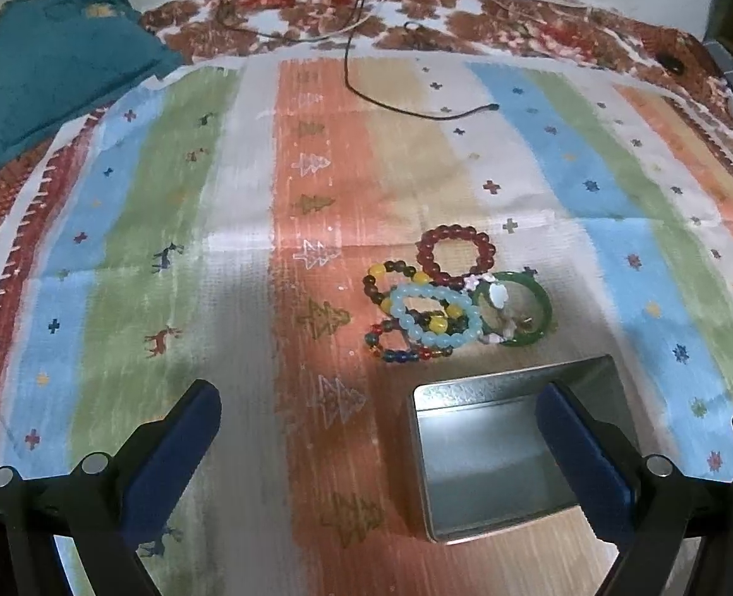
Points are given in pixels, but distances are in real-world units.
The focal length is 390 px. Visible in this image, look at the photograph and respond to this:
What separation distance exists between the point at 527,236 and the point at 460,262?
8.2 cm

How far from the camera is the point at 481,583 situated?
19.4cm

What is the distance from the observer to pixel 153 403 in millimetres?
255

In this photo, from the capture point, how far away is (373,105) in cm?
46.9

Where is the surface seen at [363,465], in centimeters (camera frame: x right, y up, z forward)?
(-0.3, -11.0, 23.9)

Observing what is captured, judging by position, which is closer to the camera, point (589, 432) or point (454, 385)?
point (589, 432)

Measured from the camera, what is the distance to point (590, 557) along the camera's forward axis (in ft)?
0.641

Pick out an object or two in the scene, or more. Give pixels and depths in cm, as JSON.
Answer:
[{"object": "striped cloth", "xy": [245, 212], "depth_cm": 35.7}]

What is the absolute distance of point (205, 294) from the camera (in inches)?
12.12

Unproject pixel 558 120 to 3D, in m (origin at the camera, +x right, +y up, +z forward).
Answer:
(0.287, 0.262, 0.485)

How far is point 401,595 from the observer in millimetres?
191

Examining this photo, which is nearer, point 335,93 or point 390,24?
point 335,93

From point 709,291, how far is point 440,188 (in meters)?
0.355

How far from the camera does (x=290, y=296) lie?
310mm

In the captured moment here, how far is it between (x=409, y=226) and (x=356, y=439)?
7.94 inches

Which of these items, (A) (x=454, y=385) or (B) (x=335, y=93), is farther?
(B) (x=335, y=93)

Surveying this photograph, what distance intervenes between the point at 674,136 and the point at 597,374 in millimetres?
626

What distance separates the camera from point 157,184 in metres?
0.382
